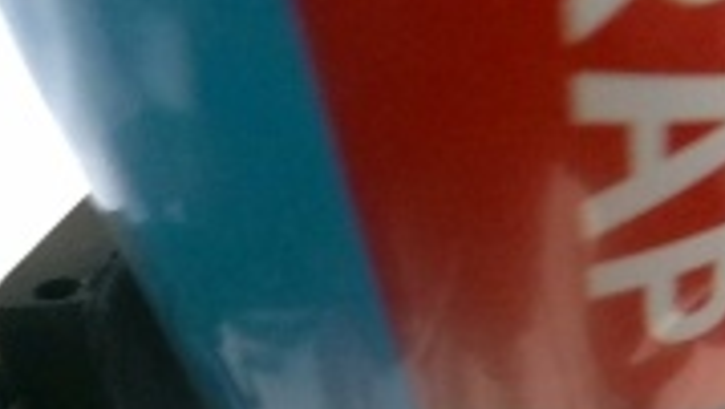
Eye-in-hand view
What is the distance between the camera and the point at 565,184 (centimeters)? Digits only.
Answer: 5.8
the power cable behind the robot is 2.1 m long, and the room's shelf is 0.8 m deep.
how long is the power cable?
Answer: the power cable is 2.1 m long.
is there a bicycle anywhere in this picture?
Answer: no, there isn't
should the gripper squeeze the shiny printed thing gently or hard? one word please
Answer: gently
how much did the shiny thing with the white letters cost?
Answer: can't tell from the photo
